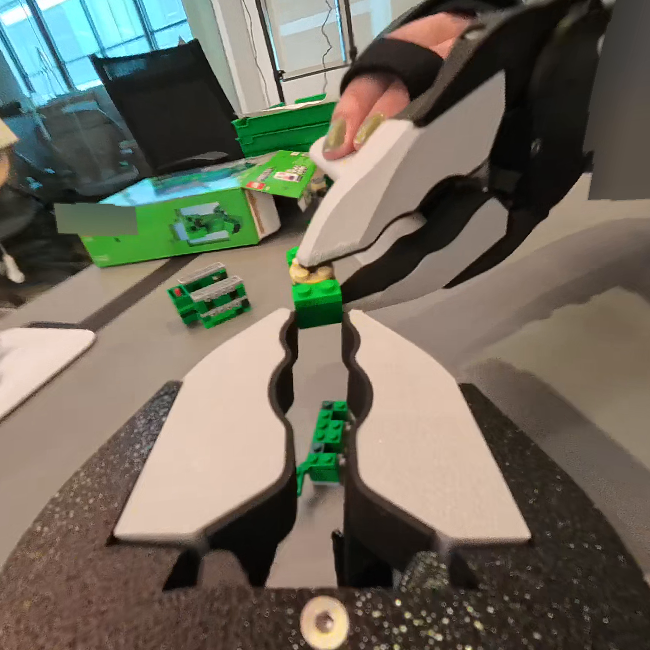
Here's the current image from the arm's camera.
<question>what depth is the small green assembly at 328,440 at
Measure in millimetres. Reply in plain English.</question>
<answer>Seen from the camera, the small green assembly at 328,440 lies at a depth of 216 millimetres.</answer>
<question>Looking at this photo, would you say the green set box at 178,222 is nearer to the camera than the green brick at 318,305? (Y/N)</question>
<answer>N</answer>
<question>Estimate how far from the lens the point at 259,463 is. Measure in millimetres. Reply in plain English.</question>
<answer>The point at 259,463 appears at a camera distance of 73 millimetres.</answer>
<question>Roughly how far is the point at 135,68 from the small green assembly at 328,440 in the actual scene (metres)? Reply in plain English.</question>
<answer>The vector from the point at 135,68 to the small green assembly at 328,440 has a length of 1.528 metres.</answer>
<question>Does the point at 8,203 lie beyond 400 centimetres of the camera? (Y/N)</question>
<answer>N</answer>
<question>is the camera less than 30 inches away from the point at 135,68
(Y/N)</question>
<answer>N</answer>
